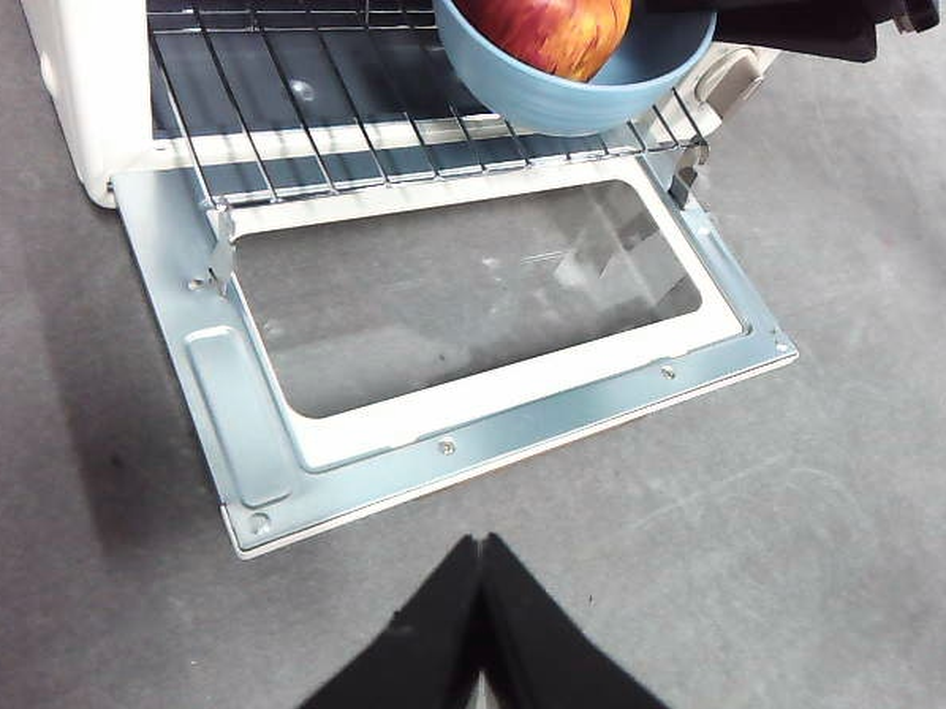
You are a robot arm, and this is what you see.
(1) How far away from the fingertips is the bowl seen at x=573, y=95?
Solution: 21.6 cm
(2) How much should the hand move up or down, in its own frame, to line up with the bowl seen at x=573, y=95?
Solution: up: 7.7 cm
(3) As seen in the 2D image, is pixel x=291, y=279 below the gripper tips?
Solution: no
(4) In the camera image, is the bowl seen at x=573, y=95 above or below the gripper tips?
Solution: above
